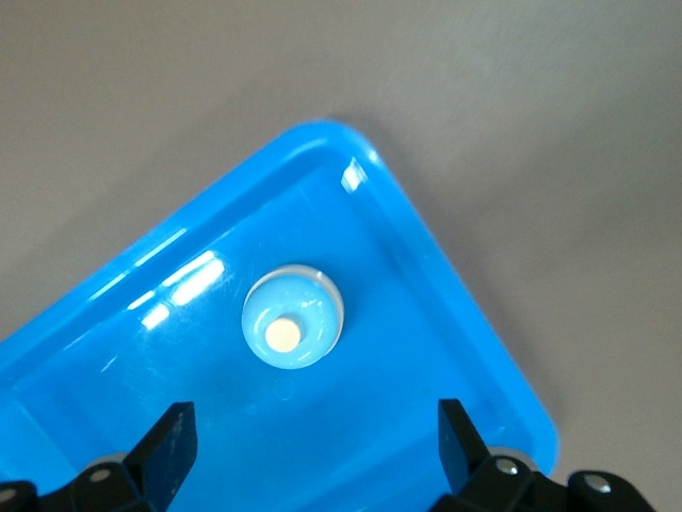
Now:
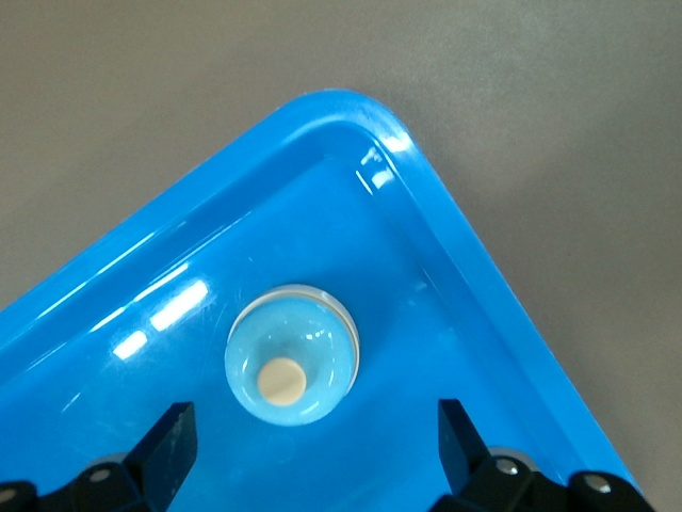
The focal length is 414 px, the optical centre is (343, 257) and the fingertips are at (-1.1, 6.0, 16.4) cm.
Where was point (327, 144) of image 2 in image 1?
[317, 160]
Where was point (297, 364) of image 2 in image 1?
[295, 323]
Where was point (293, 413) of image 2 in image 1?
[292, 359]
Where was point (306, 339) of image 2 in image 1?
[302, 306]
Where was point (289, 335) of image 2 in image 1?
[289, 303]
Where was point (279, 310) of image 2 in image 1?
[282, 285]
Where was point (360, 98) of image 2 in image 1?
[341, 127]
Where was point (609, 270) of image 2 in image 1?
[539, 254]
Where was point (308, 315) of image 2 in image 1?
[304, 288]
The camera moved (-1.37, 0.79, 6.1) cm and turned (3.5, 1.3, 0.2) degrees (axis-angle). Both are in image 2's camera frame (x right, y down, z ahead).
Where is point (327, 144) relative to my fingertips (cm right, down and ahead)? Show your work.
Match in image 1: (317, 160)
Lens distortion: small
Without the rotation = (317, 160) rotated by (-3.5, -1.3, -0.2) degrees = (308, 186)
Disparity in y = 186 - 144 = 42 px
Pixels from centre = 186 - 257 = -71 px
Depth = (focal length * move down - pixels from centre * move ahead) / disparity = (414 * 0.79 - (-71) * 6.1) / 42 = (327.06 - (-433.1)) / 42 = 760.16 / 42 = 18.1 cm
Right of the camera = (x - centre x) * depth / focal length = (327 - 343) * 18.1 / 414 = -0.7 cm
Down from the camera = (y - centre y) * depth / focal length = (144 - 257) * 18.1 / 414 = -4.9 cm
From the fingertips = (right, down, depth) - fingertips = (-0.7, -4.9, 18.1) - (-1.1, 6.0, 16.4) = (0.4, -10.9, 1.7) cm
Is that point where the fingertips would close? no
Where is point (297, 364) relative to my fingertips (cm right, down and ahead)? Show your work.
Match in image 1: (295, 323)
Lens distortion: small
Without the rotation = (295, 323) rotated by (-3.5, -1.3, -0.2) degrees = (285, 350)
Disparity in y = 350 - 364 = -14 px
Pixels from centre = 350 - 257 = 93 px
Depth = (focal length * move down - pixels from centre * move ahead) / disparity = (414 * 0.79 - 93 * 6.1) / (-14) = (327.06 - 567.3) / (-14) = -240.24 / (-14) = 17.2 cm
Right of the camera = (x - centre x) * depth / focal length = (297 - 343) * 17.2 / 414 = -1.9 cm
Down from the camera = (y - centre y) * depth / focal length = (364 - 257) * 17.2 / 414 = 4.4 cm
From the fingertips = (right, down, depth) - fingertips = (-1.9, 4.4, 17.2) - (-1.1, 6.0, 16.4) = (-0.8, -1.6, 0.8) cm
Is that point where the fingertips would close? maybe
